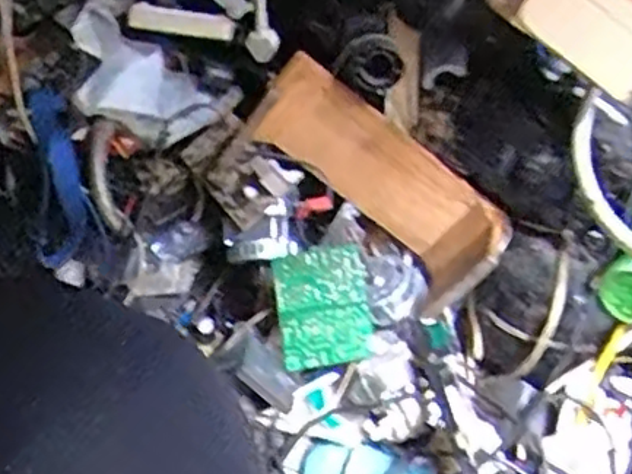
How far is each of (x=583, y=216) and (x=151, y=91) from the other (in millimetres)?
479

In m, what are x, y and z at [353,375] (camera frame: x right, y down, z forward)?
(0.040, 0.146, 0.858)

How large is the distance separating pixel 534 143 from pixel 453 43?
140mm

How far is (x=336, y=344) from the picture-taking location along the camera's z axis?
848 millimetres

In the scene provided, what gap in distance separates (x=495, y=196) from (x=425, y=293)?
0.136 metres

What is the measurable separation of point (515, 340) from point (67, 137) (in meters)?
0.525

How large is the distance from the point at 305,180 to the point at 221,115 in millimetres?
131

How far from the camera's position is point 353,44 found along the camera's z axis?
85.6 centimetres

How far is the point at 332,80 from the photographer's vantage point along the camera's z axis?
2.896ft

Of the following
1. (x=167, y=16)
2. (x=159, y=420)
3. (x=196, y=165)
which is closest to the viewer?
(x=159, y=420)

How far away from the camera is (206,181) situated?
0.920m

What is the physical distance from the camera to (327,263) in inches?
34.38

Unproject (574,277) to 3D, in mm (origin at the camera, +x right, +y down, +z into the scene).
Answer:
(275, 43, 858)

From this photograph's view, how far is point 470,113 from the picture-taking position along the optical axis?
3.034 ft

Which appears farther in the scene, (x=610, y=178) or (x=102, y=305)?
(x=610, y=178)

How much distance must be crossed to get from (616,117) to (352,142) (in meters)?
0.285

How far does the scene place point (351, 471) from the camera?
844 mm

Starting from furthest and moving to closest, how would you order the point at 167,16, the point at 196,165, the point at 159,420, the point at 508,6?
the point at 196,165 → the point at 167,16 → the point at 508,6 → the point at 159,420

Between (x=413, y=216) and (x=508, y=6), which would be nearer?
(x=508, y=6)

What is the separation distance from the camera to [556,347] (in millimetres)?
873

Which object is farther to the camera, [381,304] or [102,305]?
[381,304]

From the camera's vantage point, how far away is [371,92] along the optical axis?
883 millimetres

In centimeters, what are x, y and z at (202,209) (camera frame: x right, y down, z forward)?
(-12.9, -3.1, 92.7)
